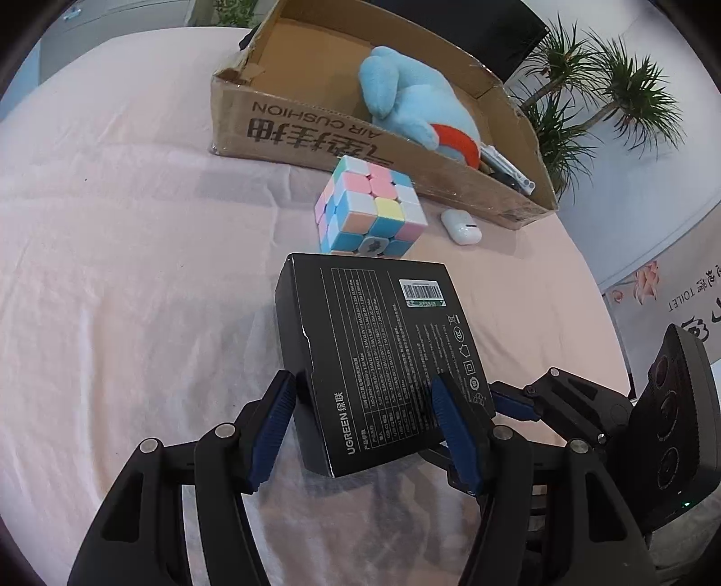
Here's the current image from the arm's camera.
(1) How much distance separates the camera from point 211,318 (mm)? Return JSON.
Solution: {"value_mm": 135}
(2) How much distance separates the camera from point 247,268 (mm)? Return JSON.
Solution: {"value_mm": 157}
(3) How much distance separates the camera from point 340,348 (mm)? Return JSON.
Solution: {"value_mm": 110}
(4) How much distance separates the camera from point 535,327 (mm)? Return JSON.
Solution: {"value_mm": 269}
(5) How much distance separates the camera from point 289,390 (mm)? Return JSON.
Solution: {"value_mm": 107}
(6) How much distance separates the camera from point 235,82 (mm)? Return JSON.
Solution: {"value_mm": 124}
